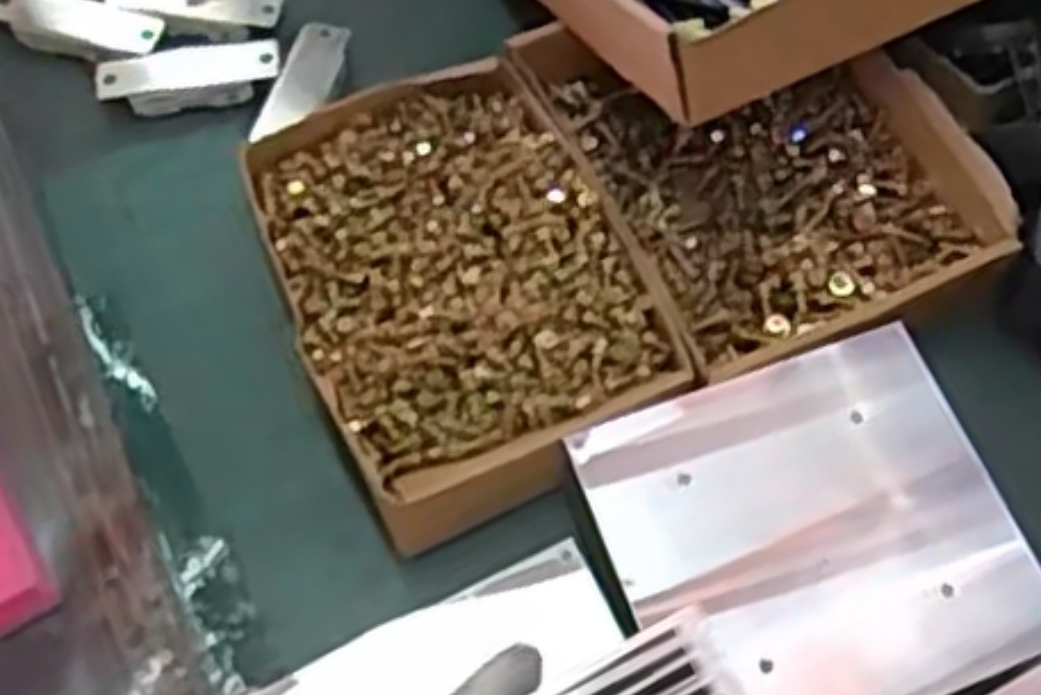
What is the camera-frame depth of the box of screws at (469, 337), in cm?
62.8
